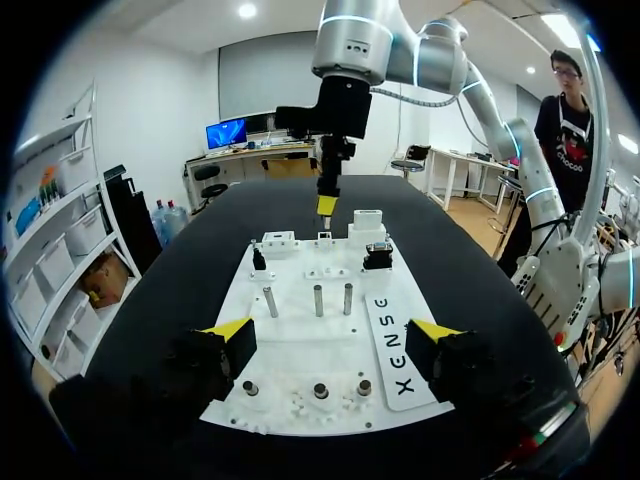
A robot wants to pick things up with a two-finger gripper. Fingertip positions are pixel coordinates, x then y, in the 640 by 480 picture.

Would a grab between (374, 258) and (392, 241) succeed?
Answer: No

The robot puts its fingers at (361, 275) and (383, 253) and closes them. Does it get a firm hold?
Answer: Yes

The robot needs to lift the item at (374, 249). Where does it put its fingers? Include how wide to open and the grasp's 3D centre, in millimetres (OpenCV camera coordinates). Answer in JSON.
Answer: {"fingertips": [[356, 260], [399, 265]], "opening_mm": 60, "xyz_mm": [66, 26, 284]}

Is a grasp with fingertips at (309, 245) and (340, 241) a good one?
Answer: Yes

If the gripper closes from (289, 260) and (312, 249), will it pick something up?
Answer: No

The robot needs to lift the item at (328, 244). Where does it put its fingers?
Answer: [[312, 243], [337, 243]]

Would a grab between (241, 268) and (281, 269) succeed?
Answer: Yes

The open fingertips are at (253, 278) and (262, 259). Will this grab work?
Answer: Yes

